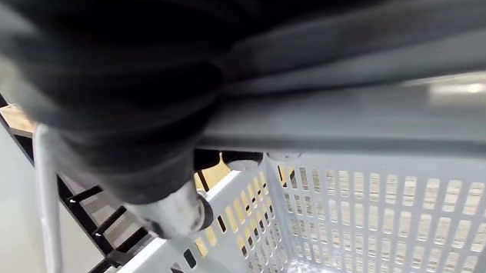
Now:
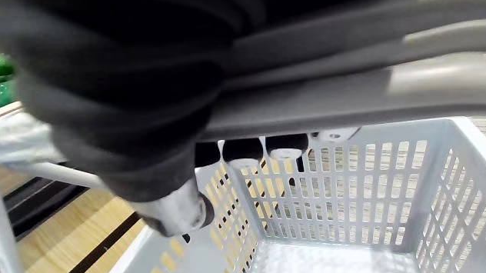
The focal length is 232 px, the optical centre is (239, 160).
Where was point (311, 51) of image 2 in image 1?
on the gripper
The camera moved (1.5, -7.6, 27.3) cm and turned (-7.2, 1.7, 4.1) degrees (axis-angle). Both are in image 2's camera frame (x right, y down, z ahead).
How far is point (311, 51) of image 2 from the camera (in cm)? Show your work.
In image 1: it moves with the camera, so can't triangulate
Depth by eye: about 5.6 cm
